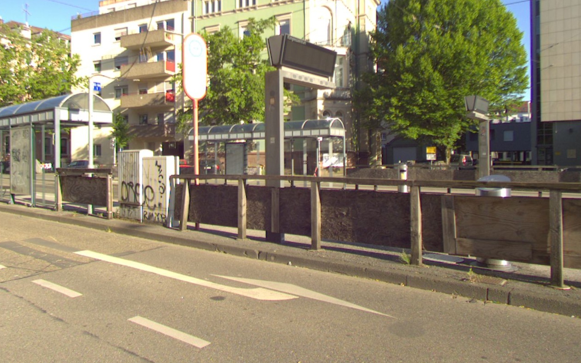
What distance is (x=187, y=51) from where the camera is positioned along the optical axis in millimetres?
7964

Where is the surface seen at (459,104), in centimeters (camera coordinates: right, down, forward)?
(1068, -481, 3006)

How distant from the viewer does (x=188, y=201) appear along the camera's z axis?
819cm

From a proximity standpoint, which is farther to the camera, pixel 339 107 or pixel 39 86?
pixel 39 86

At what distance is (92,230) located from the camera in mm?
8971

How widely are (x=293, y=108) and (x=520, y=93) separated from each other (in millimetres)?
15989

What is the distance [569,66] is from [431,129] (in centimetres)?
1101

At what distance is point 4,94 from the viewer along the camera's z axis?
38.3 m

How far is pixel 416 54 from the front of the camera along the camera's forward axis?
3003cm

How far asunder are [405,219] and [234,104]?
27264mm

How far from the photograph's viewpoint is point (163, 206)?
28.1 ft

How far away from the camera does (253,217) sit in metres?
7.29

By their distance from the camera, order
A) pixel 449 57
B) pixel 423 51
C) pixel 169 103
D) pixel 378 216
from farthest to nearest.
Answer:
1. pixel 169 103
2. pixel 423 51
3. pixel 449 57
4. pixel 378 216

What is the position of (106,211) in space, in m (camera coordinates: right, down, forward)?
(-4.74, 0.77, 11.42)

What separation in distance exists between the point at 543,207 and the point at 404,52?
28.0 metres

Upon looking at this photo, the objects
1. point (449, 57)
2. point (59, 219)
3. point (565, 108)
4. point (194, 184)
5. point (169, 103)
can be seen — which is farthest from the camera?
point (169, 103)

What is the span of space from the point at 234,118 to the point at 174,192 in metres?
24.1

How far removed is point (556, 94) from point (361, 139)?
1454cm

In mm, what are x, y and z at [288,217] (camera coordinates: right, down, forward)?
(-37, 516, 6897)

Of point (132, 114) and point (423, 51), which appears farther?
point (132, 114)

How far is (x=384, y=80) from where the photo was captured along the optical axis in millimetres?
36873

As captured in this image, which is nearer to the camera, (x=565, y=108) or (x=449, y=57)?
(x=449, y=57)

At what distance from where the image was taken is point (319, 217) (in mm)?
6510
